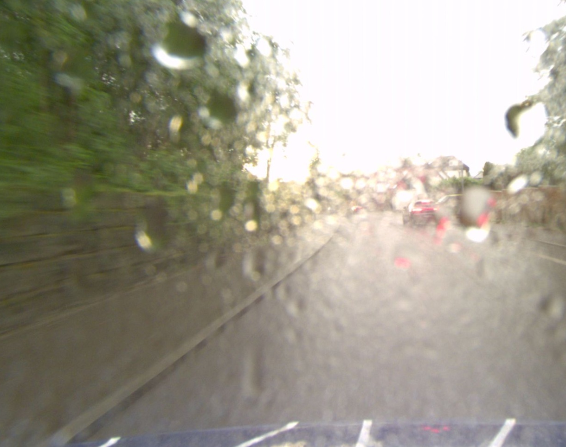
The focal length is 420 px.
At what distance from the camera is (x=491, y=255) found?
1129 cm

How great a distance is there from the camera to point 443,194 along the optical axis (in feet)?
137

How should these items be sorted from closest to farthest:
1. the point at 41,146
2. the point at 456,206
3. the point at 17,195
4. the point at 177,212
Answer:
the point at 17,195
the point at 41,146
the point at 177,212
the point at 456,206

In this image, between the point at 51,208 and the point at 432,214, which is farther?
the point at 432,214

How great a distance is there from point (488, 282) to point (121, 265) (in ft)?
22.4

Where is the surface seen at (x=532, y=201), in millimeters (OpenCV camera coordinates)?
(12399, -1029, 18743)

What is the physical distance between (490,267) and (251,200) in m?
9.87

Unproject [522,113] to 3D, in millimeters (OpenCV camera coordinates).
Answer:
(20523, -9400, 32342)

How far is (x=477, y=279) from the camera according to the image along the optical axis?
316 inches

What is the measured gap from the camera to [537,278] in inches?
302

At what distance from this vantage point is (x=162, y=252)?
31.8 feet

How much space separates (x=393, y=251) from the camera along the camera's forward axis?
13361 millimetres

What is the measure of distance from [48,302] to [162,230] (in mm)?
3679

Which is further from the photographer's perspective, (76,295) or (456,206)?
(456,206)

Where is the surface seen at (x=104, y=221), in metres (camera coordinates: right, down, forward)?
(-2.94, -0.04, 8.15)

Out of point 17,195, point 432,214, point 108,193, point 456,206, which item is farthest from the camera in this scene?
point 456,206

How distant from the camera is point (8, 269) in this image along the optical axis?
243 inches

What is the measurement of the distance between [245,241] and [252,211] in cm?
161

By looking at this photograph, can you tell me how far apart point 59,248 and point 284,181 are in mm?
17780

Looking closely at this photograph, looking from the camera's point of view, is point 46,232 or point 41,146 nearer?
point 46,232

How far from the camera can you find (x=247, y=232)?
49.8 feet

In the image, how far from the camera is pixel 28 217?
6908mm

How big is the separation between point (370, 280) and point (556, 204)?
12716 mm
